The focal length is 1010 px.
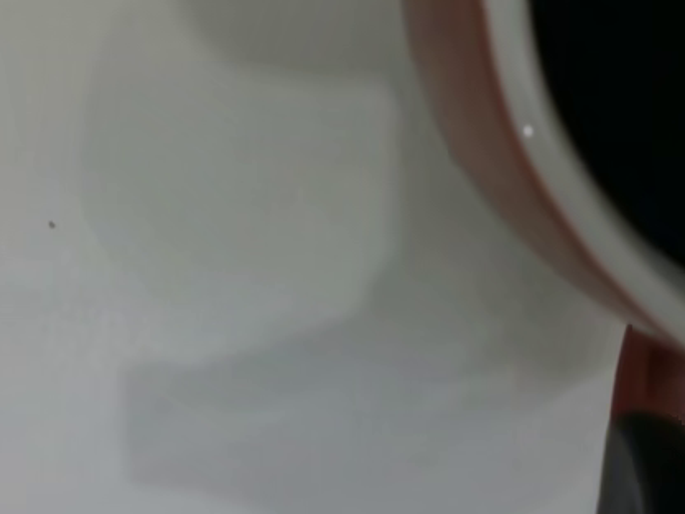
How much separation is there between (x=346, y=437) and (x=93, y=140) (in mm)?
73

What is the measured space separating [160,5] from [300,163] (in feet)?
0.120

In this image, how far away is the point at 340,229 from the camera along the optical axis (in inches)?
7.26

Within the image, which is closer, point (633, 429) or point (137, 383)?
point (633, 429)

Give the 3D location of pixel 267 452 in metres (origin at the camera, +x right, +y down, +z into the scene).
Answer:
(-0.015, 0.038, 0.196)

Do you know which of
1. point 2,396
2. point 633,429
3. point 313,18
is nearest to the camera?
point 633,429

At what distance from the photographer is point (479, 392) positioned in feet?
0.620

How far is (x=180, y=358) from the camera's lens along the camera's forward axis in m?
0.193

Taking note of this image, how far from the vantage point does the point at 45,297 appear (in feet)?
0.631

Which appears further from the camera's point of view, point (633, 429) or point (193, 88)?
point (193, 88)

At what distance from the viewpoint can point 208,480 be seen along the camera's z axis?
0.198 m

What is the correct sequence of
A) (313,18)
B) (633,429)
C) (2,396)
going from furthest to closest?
(2,396) > (313,18) > (633,429)

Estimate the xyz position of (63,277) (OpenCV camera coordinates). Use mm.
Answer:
(-53, 4, 191)

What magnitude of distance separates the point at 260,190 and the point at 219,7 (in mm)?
33

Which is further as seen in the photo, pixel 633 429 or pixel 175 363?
pixel 175 363

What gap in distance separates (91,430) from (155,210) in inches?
1.83

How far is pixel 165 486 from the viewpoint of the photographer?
0.199 metres

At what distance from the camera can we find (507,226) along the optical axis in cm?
17.7

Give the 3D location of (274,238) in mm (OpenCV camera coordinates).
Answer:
(-13, -4, 186)

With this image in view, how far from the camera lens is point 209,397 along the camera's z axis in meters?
0.194

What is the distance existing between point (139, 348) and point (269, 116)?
0.169ft

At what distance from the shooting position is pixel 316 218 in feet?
0.604

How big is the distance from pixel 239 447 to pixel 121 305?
0.036 metres
